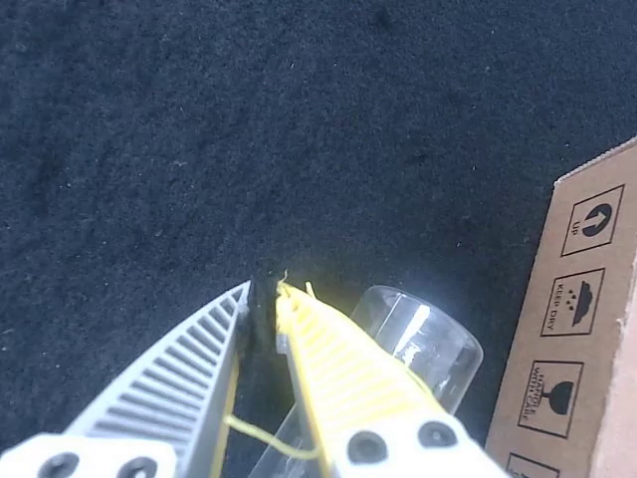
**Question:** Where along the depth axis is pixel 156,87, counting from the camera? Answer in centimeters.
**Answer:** 17.7 cm

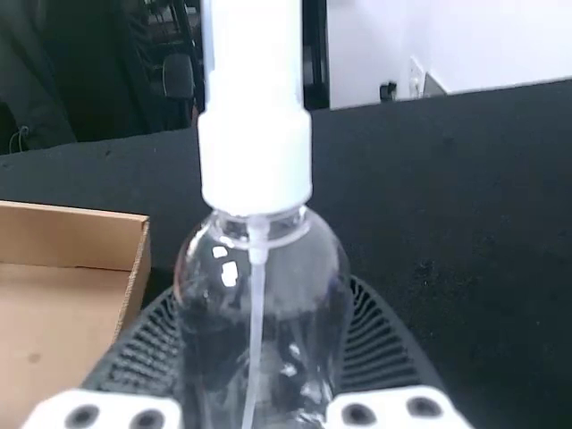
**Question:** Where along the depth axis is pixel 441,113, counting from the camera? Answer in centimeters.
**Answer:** 38.8 cm

